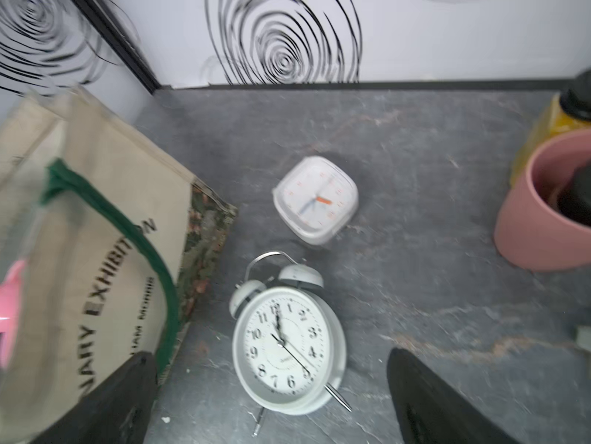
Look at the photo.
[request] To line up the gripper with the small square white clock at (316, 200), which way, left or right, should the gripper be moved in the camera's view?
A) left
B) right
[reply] B
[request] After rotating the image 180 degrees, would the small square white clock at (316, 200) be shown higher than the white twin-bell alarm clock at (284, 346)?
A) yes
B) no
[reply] B
